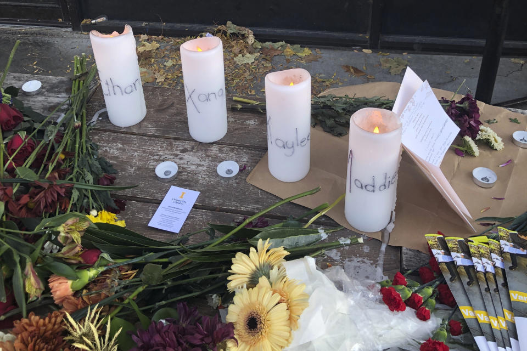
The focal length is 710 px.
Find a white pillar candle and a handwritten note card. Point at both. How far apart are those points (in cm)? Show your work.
White pillar candle: at (371, 168), depth: about 101.9 cm
Handwritten note card: at (427, 126), depth: about 111.9 cm
Difference in the image plane: about 12.3 cm
Depth difference = 111.9 - 101.9 = 10.0 cm
Distance = sqrt(difference in the image plane^2 + depth difference^2) = sqrt(12.3^2 + 10.0^2) = 15.9 cm
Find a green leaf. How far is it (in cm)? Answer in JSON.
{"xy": [288, 237], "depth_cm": 95.9}
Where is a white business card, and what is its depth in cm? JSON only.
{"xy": [174, 209], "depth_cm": 112.8}
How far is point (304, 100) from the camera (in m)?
1.093
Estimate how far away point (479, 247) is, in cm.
97.6
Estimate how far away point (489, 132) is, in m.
1.205
